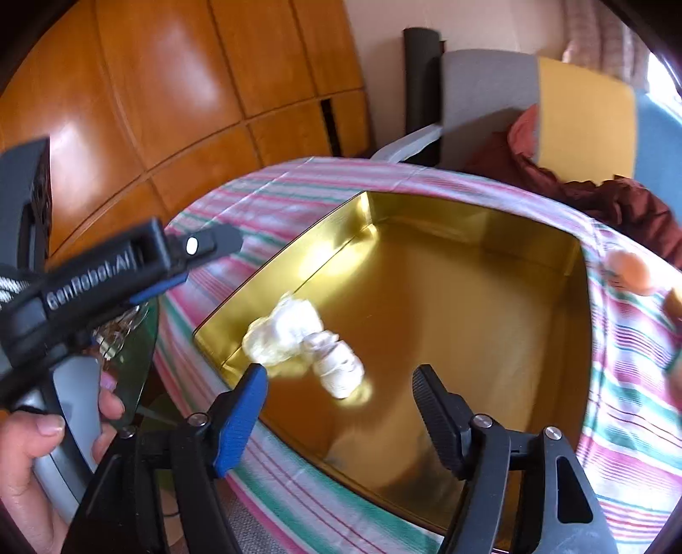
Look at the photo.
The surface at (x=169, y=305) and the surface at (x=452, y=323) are 0.354 metres apart.
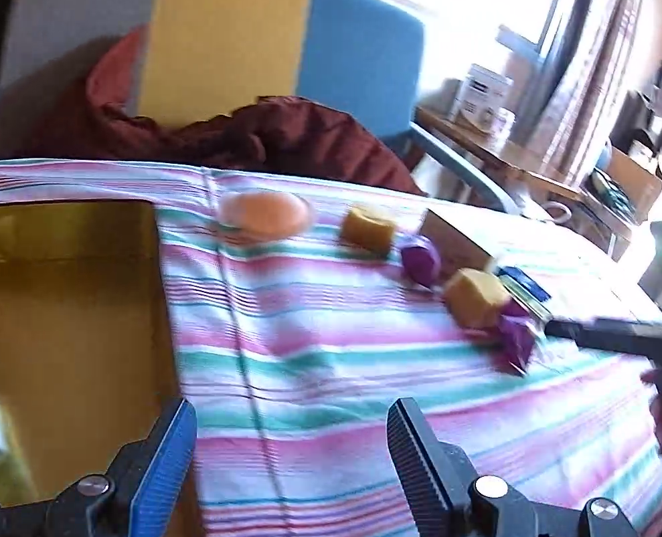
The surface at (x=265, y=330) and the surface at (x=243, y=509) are 0.139 metres apart.
